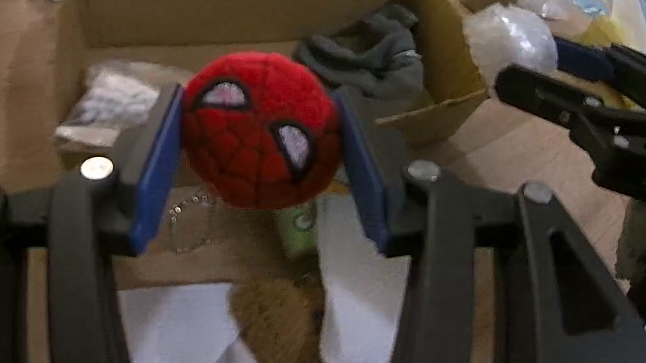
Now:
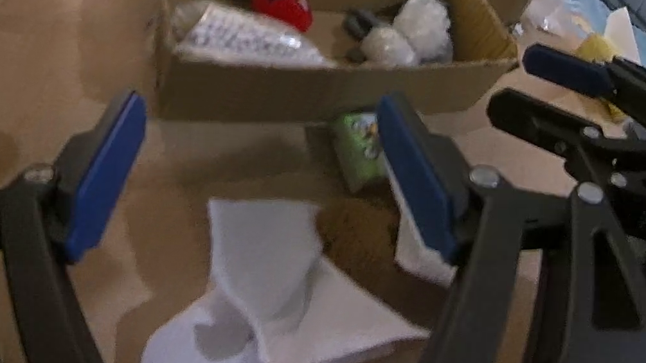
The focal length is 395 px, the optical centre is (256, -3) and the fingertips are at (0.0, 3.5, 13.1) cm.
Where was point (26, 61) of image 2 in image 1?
out of view
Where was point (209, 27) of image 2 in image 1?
[100, 99]
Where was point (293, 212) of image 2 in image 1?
[209, 293]
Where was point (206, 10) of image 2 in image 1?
[97, 80]
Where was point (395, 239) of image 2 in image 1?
[319, 326]
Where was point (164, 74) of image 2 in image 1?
[59, 156]
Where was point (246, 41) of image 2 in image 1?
[137, 113]
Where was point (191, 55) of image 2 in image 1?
[70, 141]
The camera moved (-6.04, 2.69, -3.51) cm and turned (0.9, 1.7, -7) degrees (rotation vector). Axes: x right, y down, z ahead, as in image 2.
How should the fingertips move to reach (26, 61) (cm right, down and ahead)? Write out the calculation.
In image 1: out of view, so can't triangulate
Depth by eye ~ 21.7 cm
Right of the camera ~ -14.6 cm
Down from the camera ~ 4.1 cm
From the fingertips = (right, down, depth) - fingertips = (-14.6, 4.1, 21.7) - (0.0, 3.5, 13.1) = (-14.6, 0.6, 8.6) cm
Between the fingers? no
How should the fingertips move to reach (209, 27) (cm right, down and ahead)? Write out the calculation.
In image 1: (100, 99)
Lens distortion: too large to triangulate
Depth by eye ~ 20.4 cm
Right of the camera = (x - centre x) * depth / focal length = (209 - 256) * 20.4 / 395 = -2.4 cm
Down from the camera = (y - centre y) * depth / focal length = (27 - (-3)) * 20.4 / 395 = 1.5 cm
From the fingertips = (right, down, depth) - fingertips = (-2.4, 1.5, 20.4) - (0.0, 3.5, 13.1) = (-2.4, -2.0, 7.3) cm
Between the fingers? no
